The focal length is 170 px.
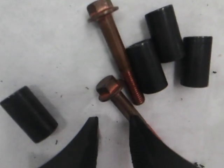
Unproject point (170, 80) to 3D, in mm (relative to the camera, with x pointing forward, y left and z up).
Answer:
(120, -38, -3)

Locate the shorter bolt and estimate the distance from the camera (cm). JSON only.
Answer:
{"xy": [109, 88], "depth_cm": 10.1}

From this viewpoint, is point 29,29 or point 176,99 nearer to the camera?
point 29,29

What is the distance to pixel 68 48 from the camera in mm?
105

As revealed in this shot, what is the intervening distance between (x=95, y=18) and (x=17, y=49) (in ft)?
0.163

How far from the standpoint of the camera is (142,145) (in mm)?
82

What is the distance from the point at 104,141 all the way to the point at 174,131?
0.175 feet

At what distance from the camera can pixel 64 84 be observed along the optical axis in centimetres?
11.0

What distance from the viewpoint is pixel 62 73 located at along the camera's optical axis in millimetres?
108

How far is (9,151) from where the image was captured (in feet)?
0.377

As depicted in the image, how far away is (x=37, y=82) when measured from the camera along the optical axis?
0.107m

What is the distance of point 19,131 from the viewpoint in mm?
113

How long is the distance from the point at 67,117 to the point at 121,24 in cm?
7.0

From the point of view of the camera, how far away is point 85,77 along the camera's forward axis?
0.364 ft

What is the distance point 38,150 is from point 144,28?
0.352 feet

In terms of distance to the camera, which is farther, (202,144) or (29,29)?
(202,144)

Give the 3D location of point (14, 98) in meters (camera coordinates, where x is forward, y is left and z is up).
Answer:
(0.092, 0.054, -0.012)
